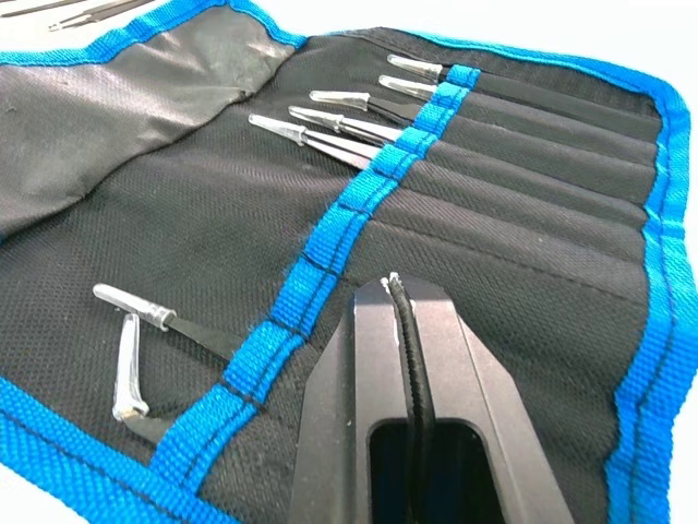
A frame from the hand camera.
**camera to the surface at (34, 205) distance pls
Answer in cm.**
I'd say 11.8 cm.

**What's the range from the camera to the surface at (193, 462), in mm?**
Approximately 80 mm.

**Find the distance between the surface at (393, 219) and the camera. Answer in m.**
Depth: 0.116 m.

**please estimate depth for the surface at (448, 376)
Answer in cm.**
Close to 6.3 cm.

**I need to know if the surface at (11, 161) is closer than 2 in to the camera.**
no

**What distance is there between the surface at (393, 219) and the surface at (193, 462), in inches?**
They're about 2.9 in apart.

